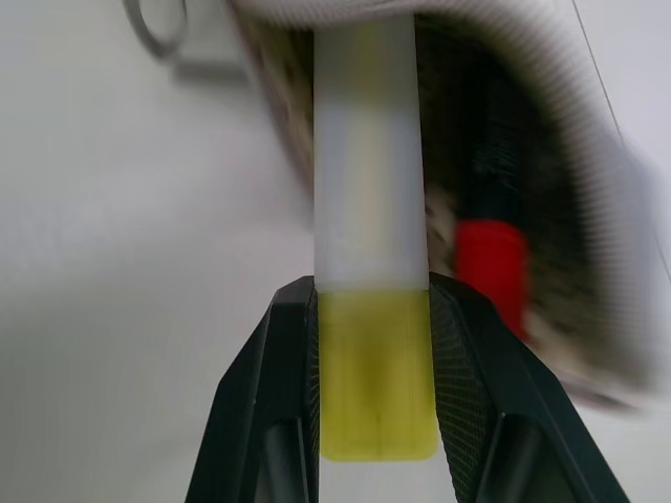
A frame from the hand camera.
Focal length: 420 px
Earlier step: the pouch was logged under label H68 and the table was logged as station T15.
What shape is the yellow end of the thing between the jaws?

It looks like a rectangular block with slightly rounded corners.

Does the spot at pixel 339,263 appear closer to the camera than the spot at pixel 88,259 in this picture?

yes

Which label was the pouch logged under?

H68

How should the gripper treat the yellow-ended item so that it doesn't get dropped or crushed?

Hold it firmly but gently

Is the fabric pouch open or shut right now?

Open

